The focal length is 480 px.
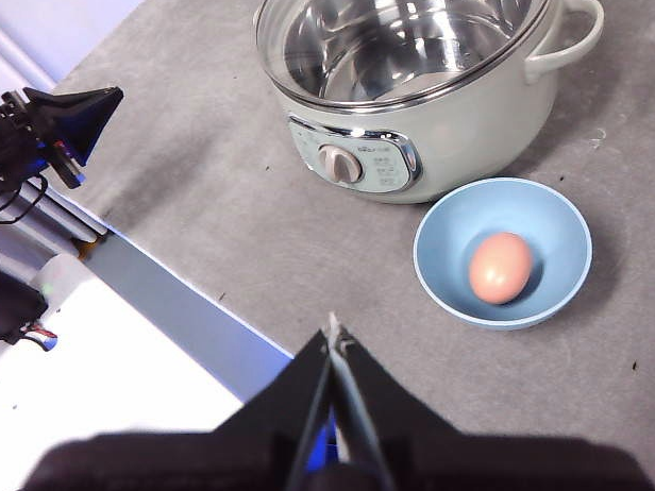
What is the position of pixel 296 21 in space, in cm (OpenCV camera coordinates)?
(-2.8, -20.1, 43.4)

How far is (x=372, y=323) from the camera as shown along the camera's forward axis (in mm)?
403

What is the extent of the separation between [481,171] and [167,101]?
1.496 ft

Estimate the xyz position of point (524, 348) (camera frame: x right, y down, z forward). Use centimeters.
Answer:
(14.6, 7.6, 35.4)

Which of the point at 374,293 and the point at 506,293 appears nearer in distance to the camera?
the point at 506,293

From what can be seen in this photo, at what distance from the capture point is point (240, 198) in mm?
525

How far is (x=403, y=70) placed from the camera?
1.583ft

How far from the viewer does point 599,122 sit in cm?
42.2

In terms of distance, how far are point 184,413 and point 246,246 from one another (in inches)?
6.59

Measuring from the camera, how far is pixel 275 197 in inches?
20.03

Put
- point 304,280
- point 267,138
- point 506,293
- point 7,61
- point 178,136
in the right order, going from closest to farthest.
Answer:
point 506,293 < point 304,280 < point 267,138 < point 178,136 < point 7,61

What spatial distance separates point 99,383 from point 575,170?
19.07 inches

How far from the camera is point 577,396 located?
32.7 cm

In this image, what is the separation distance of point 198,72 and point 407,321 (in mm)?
473

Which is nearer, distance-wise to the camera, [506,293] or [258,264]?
[506,293]

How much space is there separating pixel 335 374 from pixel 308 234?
0.362 meters

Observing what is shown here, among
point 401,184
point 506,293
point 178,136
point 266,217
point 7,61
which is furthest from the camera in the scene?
point 7,61

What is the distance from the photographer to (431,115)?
1.085 ft

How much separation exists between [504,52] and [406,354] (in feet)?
0.755

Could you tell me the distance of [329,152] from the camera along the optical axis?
0.370 m

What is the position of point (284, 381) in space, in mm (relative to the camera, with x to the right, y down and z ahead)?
(-9, 28, 98)

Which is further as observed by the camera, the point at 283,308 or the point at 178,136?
the point at 178,136

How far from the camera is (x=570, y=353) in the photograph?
1.122ft
